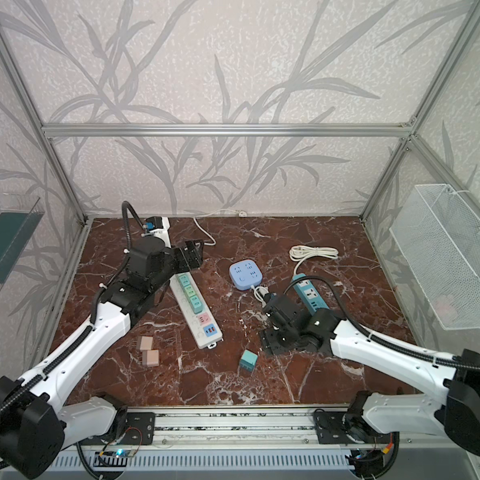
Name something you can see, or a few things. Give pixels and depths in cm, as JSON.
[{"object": "coiled white teal-strip cable", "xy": [298, 253], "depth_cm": 109.9}]
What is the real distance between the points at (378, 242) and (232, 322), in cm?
71.7
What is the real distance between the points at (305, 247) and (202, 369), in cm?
57.5
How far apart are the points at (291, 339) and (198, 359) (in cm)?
32.8
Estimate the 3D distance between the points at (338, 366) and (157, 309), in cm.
57.7
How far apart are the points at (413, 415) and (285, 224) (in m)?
0.804
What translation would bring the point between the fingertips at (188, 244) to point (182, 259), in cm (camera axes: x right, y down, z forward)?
-0.6, 3.4, -10.1
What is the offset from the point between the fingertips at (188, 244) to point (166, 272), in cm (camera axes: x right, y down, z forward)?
-3.8, 6.2, -13.2
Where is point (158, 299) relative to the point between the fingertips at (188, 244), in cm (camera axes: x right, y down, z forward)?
-6.2, 13.0, -9.2
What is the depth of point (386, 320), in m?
0.959
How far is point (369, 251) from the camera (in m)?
1.146
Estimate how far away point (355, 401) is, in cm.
68.7
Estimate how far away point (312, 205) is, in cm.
126.9
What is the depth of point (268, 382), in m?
0.835
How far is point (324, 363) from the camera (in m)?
0.868
